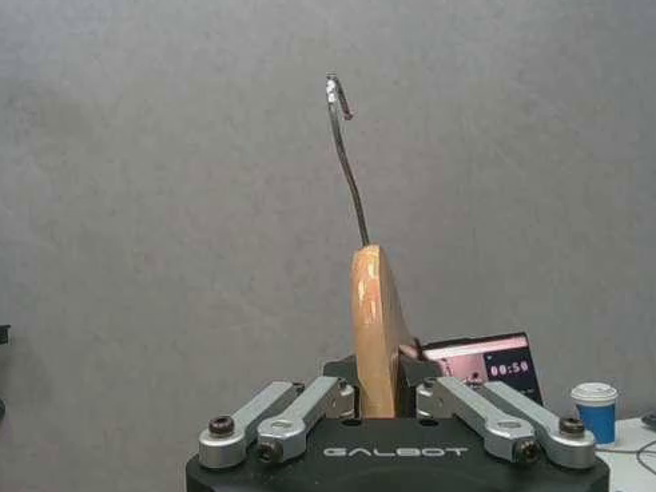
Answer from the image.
<question>What is the depth value of the spot at 374,159 in m?</question>
<answer>1.25</answer>
<question>Is the spot at 237,23 less than 0.8 m from the camera?</question>
<answer>no</answer>
<question>Distance from the spot at 144,173 to the spot at 237,23 in m?</question>
<answer>0.41</answer>
